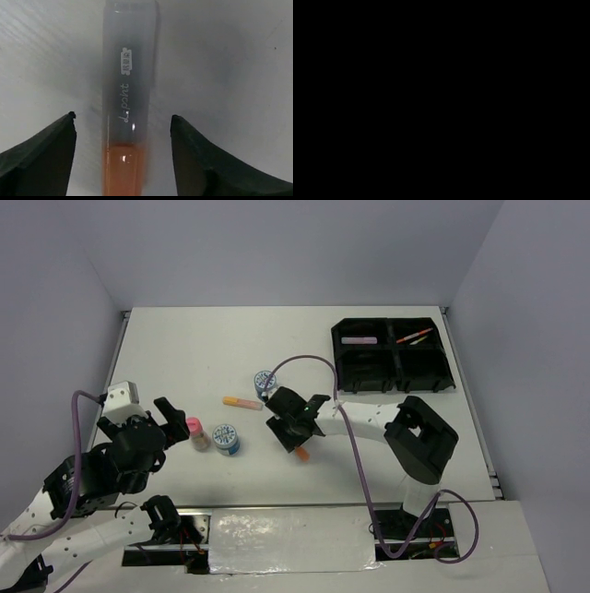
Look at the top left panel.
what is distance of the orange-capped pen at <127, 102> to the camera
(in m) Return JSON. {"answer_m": 0.154}
